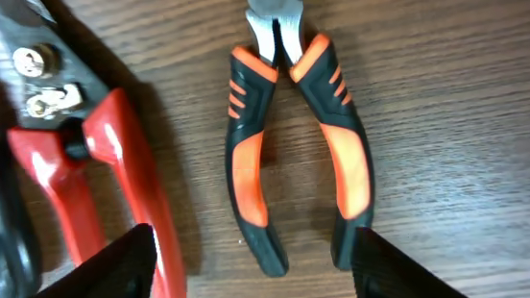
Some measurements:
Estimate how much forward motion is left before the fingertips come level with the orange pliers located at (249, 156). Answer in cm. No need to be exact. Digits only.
2
